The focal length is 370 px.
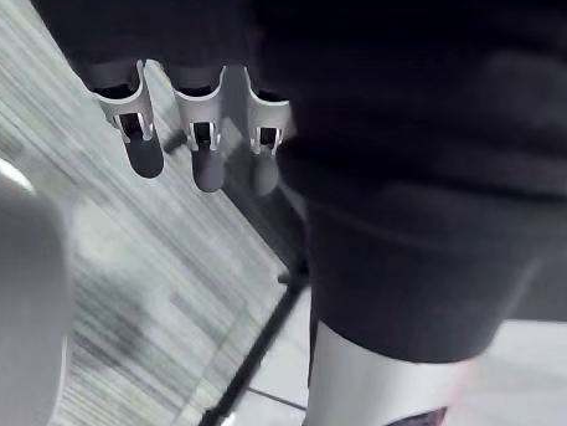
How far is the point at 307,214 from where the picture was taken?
7.1cm

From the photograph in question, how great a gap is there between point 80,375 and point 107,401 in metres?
0.066

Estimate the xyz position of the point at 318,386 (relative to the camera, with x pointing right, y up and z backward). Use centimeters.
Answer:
(0.8, -4.0, -8.4)

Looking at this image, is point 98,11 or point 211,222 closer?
point 98,11

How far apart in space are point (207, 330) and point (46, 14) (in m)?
0.707

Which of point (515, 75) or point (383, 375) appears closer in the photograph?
point (515, 75)

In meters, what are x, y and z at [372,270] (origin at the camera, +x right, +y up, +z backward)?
(0.015, -0.010, -0.063)

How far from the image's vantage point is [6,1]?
570 millimetres

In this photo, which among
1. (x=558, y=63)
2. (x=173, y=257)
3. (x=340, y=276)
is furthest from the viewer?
(x=173, y=257)

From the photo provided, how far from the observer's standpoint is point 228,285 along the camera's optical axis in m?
0.763

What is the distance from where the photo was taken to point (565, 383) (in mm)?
417

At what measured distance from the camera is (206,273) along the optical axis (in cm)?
73.3

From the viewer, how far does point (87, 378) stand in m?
0.579

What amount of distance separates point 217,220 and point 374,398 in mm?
705

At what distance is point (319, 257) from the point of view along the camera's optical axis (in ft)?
0.238

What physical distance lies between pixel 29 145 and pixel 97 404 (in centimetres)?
41.9

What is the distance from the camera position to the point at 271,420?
633mm

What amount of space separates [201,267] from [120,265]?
152 millimetres

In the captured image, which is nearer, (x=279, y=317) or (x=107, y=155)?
(x=107, y=155)

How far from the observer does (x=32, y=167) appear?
56.5cm

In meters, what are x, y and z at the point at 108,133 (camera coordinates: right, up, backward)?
(-0.297, 0.134, -0.641)

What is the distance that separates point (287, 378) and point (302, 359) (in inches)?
1.73

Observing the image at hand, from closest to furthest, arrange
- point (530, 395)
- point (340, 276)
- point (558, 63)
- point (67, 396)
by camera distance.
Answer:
point (558, 63) < point (340, 276) < point (530, 395) < point (67, 396)
